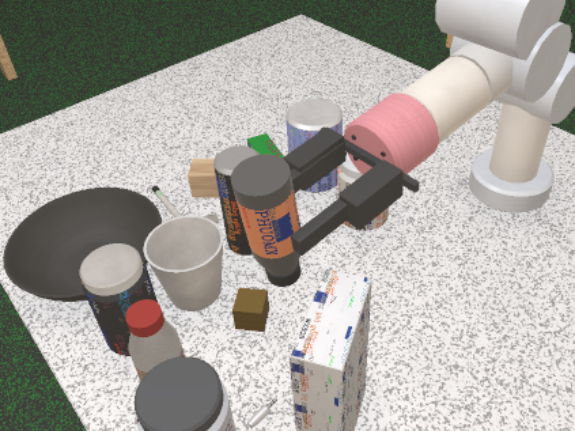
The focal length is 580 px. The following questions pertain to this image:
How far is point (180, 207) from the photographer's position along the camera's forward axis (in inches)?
31.08

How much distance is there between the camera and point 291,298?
2.169 ft

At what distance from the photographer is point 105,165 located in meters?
0.871

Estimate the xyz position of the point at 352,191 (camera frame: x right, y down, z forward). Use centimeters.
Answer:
(5.2, -1.9, 45.6)

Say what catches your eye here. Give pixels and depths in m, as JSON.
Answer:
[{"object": "bottle", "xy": [269, 215], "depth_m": 0.418}, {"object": "bowl", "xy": [72, 235], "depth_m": 0.741}, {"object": "jar", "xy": [114, 290], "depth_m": 0.544}, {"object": "block", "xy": [250, 309], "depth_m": 0.612}]

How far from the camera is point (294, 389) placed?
43.7cm

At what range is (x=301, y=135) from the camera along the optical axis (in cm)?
73.1

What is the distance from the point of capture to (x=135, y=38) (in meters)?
2.588

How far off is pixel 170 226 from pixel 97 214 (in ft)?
0.500

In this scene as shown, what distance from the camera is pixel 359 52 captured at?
3.583 feet

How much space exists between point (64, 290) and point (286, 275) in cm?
32.9

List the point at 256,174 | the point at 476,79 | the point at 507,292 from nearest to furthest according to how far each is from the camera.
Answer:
1. the point at 256,174
2. the point at 476,79
3. the point at 507,292

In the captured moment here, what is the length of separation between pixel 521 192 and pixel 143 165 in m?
0.531

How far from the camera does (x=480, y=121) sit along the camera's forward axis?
2.952 ft

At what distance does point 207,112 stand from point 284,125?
0.140m

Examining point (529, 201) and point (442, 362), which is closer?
point (442, 362)

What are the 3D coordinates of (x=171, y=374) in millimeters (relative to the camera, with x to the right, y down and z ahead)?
(-87, 120, 437)

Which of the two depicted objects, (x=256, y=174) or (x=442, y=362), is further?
(x=442, y=362)
